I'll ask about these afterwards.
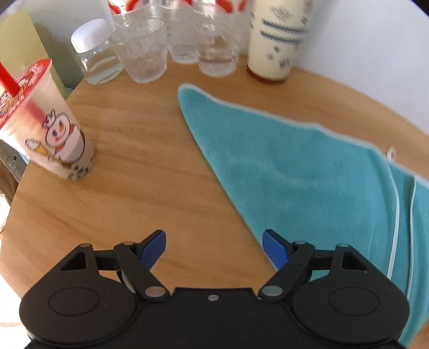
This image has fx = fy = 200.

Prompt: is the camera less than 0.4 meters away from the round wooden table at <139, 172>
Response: Yep.

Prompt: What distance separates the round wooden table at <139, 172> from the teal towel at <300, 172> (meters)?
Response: 0.19

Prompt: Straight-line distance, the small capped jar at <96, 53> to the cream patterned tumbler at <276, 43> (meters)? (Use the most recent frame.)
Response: 0.26

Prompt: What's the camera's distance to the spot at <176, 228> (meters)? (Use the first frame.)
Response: 0.21

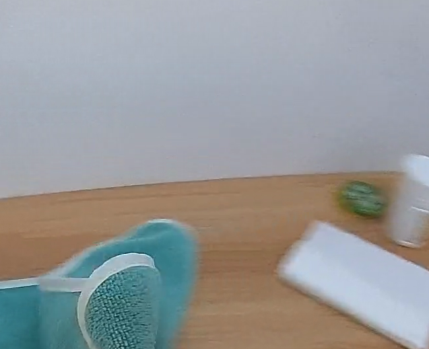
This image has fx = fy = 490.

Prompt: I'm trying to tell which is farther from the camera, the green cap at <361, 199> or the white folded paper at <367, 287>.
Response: green cap

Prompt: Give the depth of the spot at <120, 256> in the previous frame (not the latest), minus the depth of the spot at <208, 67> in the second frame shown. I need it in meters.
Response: -0.29

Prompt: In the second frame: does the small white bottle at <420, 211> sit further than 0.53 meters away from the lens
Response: Nope.

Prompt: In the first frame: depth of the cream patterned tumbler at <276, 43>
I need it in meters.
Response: 0.21

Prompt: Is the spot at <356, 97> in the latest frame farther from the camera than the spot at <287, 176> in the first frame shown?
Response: Yep.

